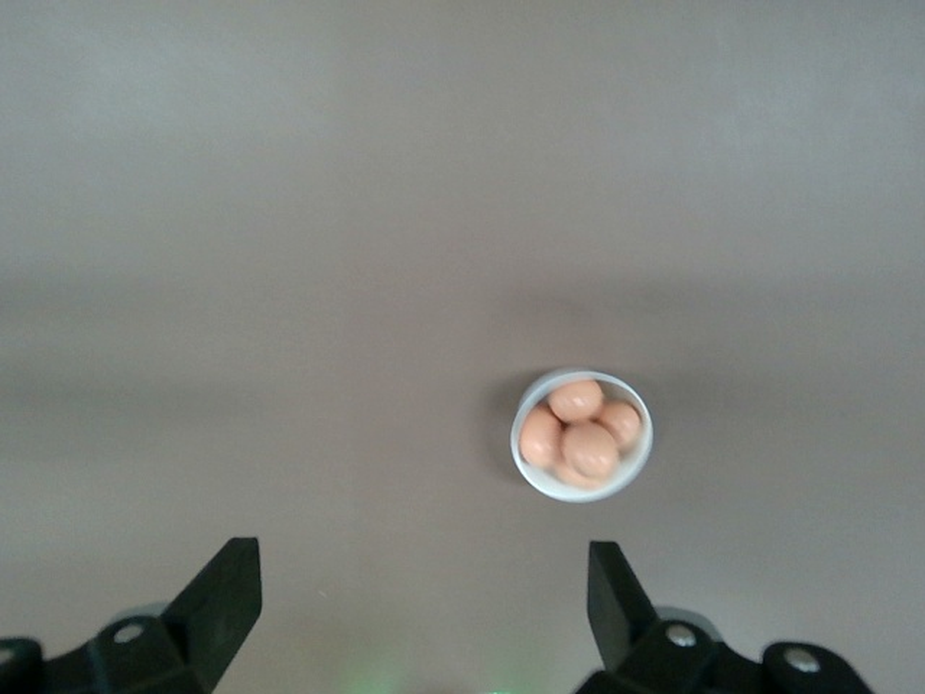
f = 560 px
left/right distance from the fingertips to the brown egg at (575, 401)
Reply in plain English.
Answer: Lining my fingers up with the brown egg at (575, 401) takes a sideways move of 10.3 cm right.
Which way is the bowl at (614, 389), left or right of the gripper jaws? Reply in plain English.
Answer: In the photo, the bowl at (614, 389) is found to the right of the gripper.
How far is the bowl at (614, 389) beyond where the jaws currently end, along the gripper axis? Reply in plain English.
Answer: The approach depth from the fingertips to the bowl at (614, 389) is about 32.5 cm.
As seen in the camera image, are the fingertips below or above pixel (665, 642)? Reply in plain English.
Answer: In the camera image, the fingertips are above pixel (665, 642).
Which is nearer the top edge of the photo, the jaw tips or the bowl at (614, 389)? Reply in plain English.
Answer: The bowl at (614, 389) is closer to the top edge than the jaw tips.
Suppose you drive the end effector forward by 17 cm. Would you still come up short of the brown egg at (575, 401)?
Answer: Yep
